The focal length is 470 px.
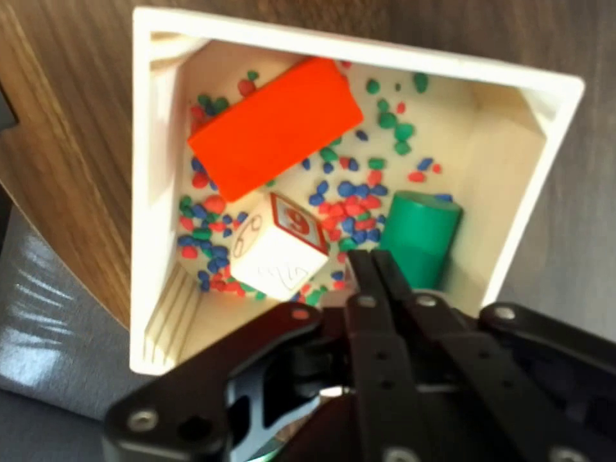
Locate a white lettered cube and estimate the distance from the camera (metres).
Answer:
(282, 249), 0.196 metres

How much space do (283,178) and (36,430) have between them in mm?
1142

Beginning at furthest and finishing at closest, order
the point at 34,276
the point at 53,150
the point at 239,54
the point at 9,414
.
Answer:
1. the point at 9,414
2. the point at 34,276
3. the point at 53,150
4. the point at 239,54

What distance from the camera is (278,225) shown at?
0.630 feet

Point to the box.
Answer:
(140, 192)

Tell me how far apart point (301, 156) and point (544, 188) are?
119mm

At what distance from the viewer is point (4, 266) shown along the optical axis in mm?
963

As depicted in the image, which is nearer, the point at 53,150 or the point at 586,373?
the point at 586,373

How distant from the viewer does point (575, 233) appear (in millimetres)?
231

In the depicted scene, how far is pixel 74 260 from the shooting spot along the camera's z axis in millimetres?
229

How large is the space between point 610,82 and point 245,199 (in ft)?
0.53

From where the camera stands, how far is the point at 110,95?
0.645ft

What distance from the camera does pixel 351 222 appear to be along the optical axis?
221 millimetres

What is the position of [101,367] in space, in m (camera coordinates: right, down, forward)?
(-0.468, 0.309, 1.039)

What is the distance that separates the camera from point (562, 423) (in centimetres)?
7.8

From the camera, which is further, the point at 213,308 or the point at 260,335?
the point at 213,308

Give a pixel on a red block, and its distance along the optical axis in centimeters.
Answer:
(276,129), 17.0 centimeters

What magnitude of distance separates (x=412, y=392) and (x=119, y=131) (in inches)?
6.74

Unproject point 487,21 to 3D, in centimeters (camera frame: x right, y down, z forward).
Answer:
(7.0, -8.2, 19.0)

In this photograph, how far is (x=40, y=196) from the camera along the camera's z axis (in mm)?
215

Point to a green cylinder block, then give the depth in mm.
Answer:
[421,233], 205 mm
